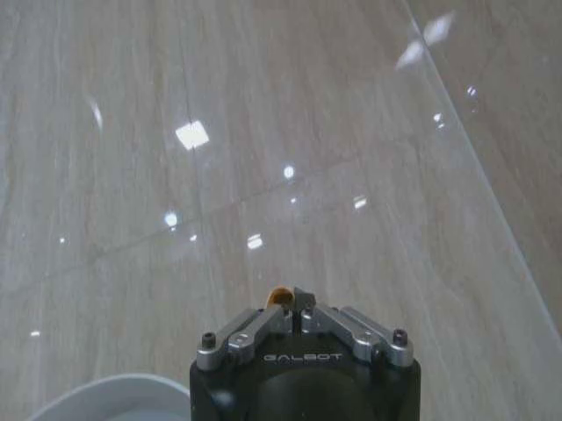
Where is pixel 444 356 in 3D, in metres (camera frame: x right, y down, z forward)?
(0.260, 0.173, 0.453)

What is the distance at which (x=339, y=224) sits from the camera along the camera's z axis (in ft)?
1.70

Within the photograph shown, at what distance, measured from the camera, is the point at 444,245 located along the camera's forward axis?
0.49 metres

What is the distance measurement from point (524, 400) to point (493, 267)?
154mm

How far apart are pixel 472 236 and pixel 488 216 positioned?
0.04 m

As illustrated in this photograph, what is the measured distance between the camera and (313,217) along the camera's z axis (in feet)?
1.72

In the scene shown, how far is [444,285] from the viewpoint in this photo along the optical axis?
47.8cm

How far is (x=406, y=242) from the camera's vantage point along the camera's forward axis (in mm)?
499

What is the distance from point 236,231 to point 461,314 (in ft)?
1.32

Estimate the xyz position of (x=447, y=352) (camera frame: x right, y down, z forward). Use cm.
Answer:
(26.5, 16.8, 45.4)

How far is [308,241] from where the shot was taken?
0.51 m

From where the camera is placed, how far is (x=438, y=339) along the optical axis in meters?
0.46

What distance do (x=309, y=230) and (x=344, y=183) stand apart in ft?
0.31

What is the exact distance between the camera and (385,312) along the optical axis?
1.557 feet

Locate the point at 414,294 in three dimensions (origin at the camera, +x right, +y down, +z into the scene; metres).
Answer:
(0.222, 0.103, 0.479)

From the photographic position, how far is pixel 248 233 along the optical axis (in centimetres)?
52.9
